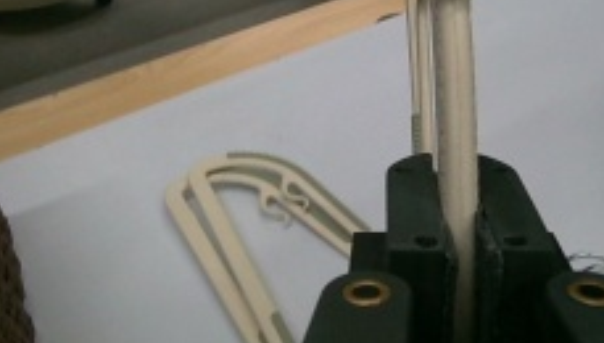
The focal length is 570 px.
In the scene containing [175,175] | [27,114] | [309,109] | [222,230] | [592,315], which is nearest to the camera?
[592,315]

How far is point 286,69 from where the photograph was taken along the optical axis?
1.643ft

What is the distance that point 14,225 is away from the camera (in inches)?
15.66

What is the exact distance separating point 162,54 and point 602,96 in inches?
55.22

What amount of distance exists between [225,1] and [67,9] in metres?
0.489

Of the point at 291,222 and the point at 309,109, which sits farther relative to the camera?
the point at 309,109

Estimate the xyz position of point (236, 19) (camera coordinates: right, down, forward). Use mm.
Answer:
(-193, -460, 1773)

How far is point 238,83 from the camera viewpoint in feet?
1.612

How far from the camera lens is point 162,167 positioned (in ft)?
1.393

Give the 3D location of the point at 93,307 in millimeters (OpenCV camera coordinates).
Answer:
(-117, 77, 345)

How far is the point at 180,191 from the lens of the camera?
15.74 inches

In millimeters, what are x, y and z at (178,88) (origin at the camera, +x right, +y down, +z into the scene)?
(-107, -74, 526)

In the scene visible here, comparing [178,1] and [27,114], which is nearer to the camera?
[27,114]

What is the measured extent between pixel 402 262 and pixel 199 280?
0.290 m

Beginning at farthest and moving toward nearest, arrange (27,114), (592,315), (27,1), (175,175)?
(27,1)
(27,114)
(175,175)
(592,315)

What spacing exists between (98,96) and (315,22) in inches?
8.53

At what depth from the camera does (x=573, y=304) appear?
0.203 ft

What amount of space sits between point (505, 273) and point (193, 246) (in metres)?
0.310

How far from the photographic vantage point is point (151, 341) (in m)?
0.325

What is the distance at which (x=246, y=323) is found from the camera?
0.323 m

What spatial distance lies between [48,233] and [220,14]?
151.3 centimetres

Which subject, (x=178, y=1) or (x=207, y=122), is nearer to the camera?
(x=207, y=122)

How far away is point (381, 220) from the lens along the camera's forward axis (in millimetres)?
368
